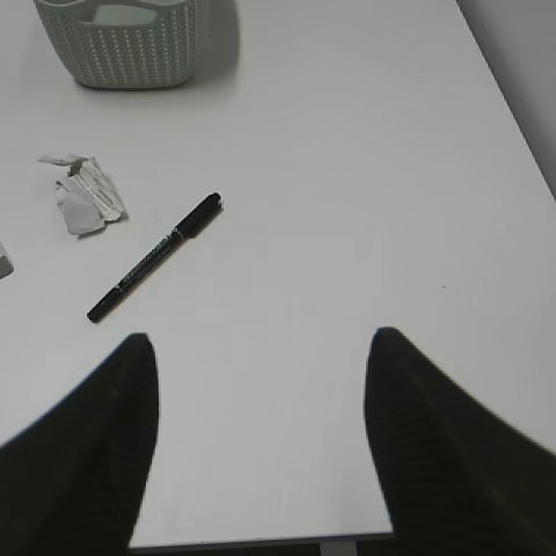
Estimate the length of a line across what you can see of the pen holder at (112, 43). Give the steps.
Physical size: about 13.1 cm
Edges: (52, 44), (204, 44)
Size in the image = 204 - 52 = 152 px
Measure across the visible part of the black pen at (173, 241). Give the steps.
Physical size: about 13.5 cm
Edges: (90, 319), (221, 198)
Size in the image = sqrt((221 - 90)^2 + (319 - 198)^2) = 178 px
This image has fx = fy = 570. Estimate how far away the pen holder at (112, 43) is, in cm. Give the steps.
Distance = focal length * physical size / size in the image = 570 * 13.1 / 152 = 49.1 cm
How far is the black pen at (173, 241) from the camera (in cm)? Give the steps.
Distance = focal length * physical size / size in the image = 570 * 13.5 / 178 = 43.2 cm
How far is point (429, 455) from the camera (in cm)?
8.4
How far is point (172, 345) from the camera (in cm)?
37.4
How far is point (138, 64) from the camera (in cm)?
50.4
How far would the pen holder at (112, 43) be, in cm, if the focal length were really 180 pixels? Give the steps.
Distance = focal length * physical size / size in the image = 180 * 13.1 / 152 = 15.5 cm
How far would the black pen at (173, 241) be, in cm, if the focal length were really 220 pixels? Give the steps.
Distance = focal length * physical size / size in the image = 220 * 13.5 / 178 = 16.7 cm
